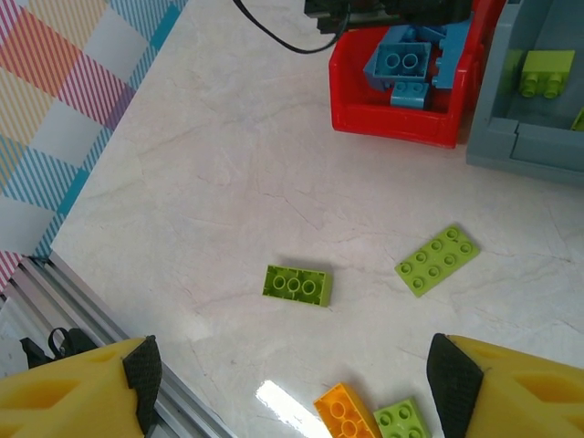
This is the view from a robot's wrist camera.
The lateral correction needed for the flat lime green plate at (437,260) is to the right.
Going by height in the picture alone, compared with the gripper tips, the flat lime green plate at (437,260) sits higher.
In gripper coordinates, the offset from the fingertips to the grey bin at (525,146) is 6.7 inches right, 0.3 inches up and 7.4 inches forward.
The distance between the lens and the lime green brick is 13.9 inches.
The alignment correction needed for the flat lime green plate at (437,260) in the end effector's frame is 4.9 inches right and 3.6 inches down.
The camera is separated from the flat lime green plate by 11.9 inches.
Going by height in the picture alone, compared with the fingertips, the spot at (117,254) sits higher.
